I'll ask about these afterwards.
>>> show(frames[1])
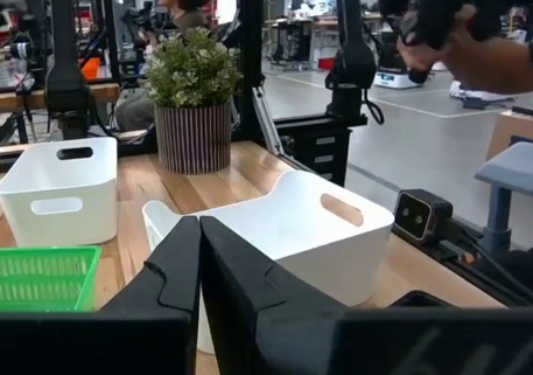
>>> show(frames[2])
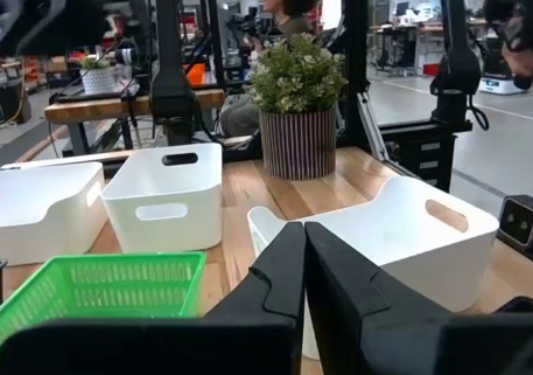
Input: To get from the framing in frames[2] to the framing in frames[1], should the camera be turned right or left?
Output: right
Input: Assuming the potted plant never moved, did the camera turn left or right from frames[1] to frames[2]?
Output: left
